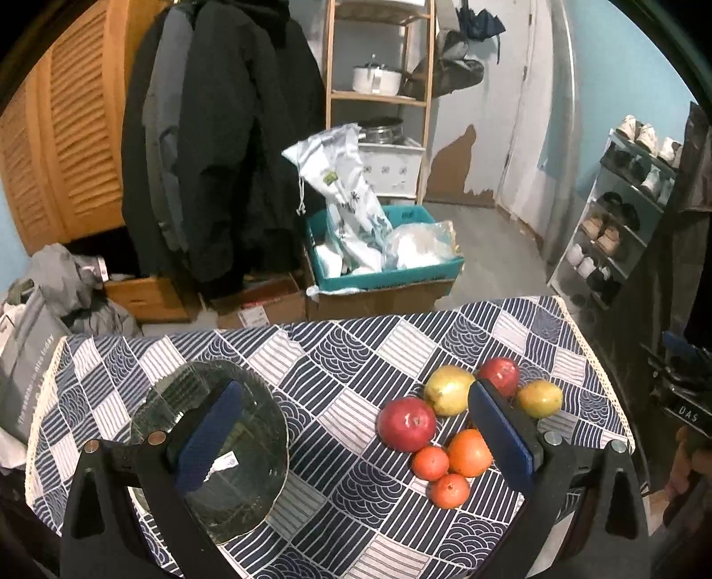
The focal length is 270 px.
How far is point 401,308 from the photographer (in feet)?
2.200

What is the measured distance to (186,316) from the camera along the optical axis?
2.703 ft

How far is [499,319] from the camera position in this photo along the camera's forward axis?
459 mm

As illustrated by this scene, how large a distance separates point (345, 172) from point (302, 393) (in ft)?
1.642

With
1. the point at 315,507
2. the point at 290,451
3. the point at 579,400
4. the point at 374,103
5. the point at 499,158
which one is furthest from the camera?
the point at 499,158

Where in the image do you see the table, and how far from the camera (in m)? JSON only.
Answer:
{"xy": [347, 352], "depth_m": 0.405}

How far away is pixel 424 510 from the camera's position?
249 millimetres

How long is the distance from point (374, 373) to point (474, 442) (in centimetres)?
17.7

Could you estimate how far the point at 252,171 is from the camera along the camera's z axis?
21.22 inches

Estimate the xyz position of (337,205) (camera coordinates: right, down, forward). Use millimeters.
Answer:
(-36, -202, 559)

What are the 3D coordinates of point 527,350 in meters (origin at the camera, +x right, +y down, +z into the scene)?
(0.316, 0.092, 0.420)

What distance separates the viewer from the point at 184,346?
38.0 cm

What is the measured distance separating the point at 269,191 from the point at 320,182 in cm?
14.8

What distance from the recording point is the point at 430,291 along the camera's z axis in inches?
25.91

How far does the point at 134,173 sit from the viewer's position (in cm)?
41.4

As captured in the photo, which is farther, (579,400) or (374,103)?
(374,103)

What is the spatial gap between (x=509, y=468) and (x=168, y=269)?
75.1 cm

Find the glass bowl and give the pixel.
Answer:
(222,445)

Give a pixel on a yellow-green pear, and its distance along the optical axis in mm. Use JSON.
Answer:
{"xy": [449, 390], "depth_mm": 318}

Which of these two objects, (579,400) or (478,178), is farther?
(478,178)
